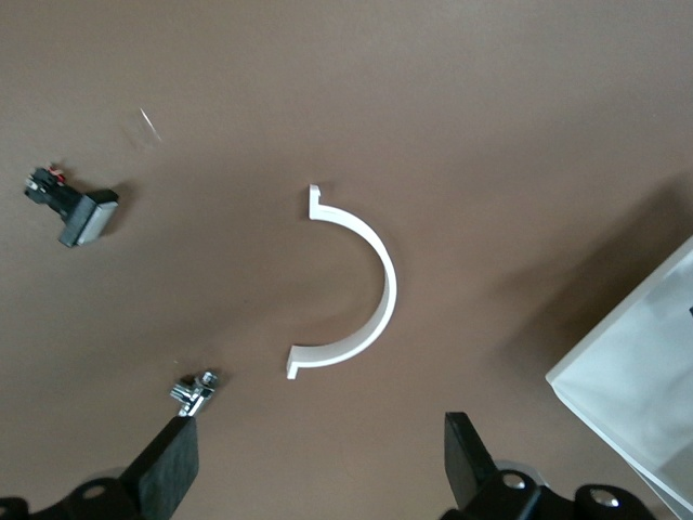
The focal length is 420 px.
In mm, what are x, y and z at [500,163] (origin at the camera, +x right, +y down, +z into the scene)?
(136, -92, 377)

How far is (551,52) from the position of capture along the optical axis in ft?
1.138

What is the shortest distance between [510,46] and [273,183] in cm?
22.8

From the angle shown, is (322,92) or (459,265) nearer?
(322,92)

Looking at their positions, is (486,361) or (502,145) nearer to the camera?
(502,145)

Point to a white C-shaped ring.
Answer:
(390, 290)

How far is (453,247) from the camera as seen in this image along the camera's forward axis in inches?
15.88

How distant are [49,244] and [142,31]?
0.652ft

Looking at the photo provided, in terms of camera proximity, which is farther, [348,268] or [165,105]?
[348,268]

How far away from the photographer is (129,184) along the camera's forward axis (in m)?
0.355

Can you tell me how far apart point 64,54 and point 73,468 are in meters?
0.418

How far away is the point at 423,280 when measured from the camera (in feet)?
1.357

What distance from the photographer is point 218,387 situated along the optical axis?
0.437 m

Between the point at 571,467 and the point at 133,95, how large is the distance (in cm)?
63.1

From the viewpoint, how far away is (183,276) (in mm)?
390

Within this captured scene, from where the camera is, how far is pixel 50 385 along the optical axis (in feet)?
1.371

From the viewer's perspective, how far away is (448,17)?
33.1cm

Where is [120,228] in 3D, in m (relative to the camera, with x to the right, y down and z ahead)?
(-0.202, -0.032, 0.368)
